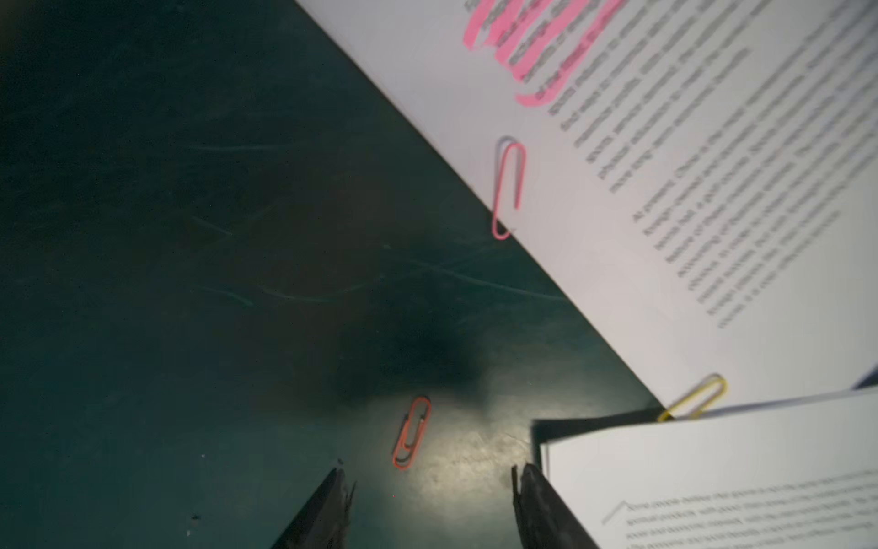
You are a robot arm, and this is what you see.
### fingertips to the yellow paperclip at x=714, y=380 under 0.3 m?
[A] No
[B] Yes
[B] Yes

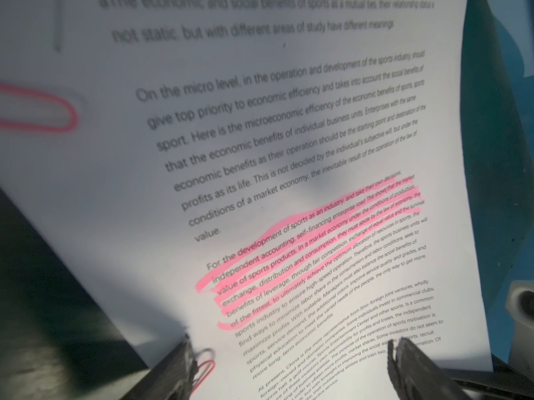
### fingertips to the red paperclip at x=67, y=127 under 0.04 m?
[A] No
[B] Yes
[A] No

